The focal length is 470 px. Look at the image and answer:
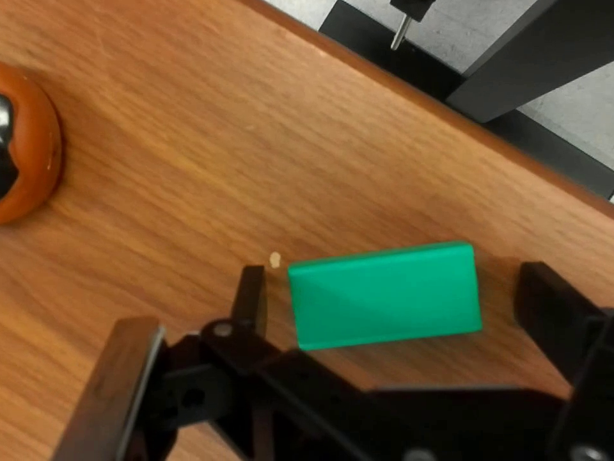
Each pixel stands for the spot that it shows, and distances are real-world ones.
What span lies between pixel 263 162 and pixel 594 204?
0.382 ft

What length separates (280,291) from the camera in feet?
0.571

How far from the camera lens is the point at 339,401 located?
8.4 centimetres

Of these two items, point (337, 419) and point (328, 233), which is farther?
point (328, 233)

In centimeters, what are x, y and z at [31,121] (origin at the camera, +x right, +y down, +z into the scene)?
(-9.3, -3.7, 16.0)

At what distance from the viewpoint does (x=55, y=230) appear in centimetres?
18.1

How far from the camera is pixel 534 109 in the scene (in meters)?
0.949

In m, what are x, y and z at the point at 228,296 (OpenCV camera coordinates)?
(-0.030, 0.025, 0.176)

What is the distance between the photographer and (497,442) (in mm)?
83

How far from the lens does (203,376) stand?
11.0cm

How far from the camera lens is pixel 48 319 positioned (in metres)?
0.185

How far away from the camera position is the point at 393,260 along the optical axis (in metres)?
0.150

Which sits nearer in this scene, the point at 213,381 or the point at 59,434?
the point at 213,381

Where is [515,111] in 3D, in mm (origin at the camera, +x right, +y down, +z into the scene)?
(422, -242, 949)

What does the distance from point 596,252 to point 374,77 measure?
98mm

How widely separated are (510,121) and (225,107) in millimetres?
913

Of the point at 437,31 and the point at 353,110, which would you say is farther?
the point at 437,31

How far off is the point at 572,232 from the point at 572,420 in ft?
0.338

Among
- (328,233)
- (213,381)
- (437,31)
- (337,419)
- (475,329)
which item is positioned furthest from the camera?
(437,31)

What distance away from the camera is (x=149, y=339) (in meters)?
0.108

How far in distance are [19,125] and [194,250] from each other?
71mm

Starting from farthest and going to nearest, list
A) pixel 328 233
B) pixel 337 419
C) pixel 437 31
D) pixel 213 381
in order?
pixel 437 31
pixel 328 233
pixel 213 381
pixel 337 419

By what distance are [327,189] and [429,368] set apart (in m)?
0.075
